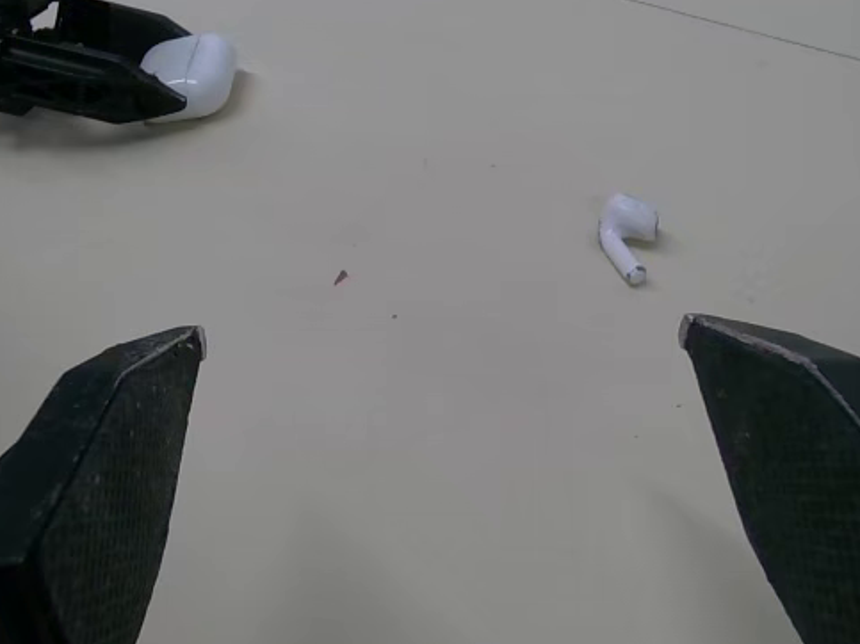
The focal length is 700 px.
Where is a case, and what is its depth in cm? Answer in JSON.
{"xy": [194, 70], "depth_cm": 29.8}
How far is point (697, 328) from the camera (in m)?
0.102
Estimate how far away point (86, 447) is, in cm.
6.6
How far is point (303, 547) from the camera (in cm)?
13.1
